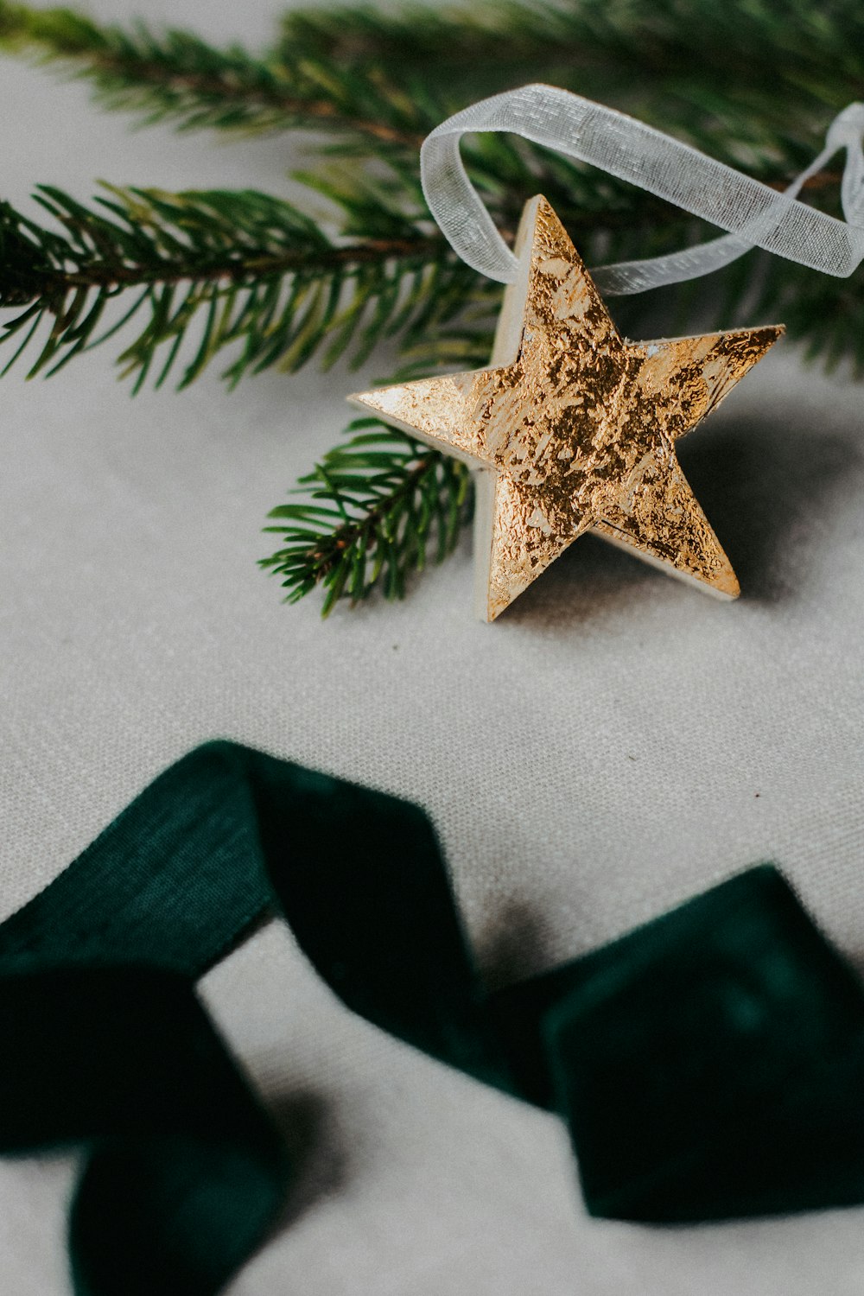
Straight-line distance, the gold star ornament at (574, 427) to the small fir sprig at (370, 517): 35 millimeters.
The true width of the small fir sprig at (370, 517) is 24 millimeters.
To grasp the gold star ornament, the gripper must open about 67 millimeters.
